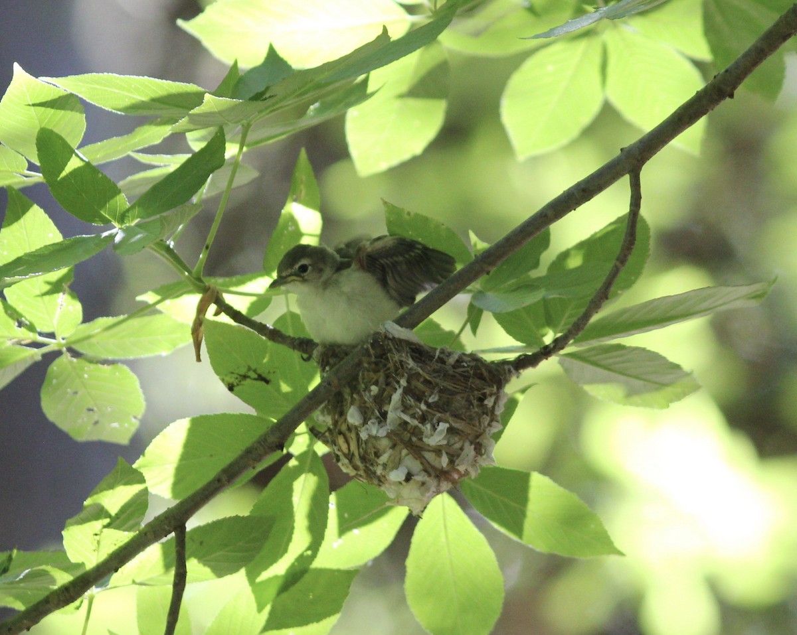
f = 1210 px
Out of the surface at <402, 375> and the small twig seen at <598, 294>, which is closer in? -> small twig seen at <598, 294>
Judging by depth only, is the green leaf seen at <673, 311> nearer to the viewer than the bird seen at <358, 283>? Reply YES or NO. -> YES
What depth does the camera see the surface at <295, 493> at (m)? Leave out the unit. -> 0.392
